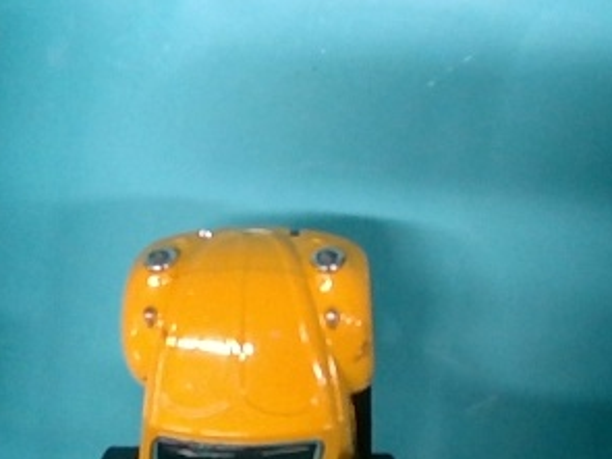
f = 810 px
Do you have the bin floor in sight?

yes

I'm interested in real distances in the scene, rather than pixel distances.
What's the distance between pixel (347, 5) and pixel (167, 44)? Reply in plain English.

It's about 4.4 centimetres.

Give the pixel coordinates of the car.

(241, 422)

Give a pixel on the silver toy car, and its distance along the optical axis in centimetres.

I don't see a silver toy car.

